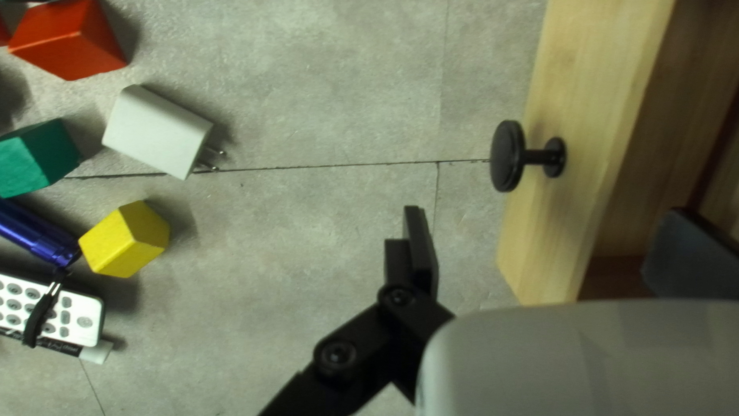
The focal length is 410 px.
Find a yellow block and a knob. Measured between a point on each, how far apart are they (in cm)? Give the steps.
Yellow block: at (127, 240), depth ≈ 26.9 cm
Knob: at (512, 156), depth ≈ 16.4 cm
Gap in the image plane ≈ 21.9 cm
Depth gap = 26.9 − 16.4 = 10.5 cm
Total distance = √(gap in the image plane² + depth gap²) = √(21.9² + 10.5²) = 24.3 cm
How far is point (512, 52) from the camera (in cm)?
27.4
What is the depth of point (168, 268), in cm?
32.5
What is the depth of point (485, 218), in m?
0.330
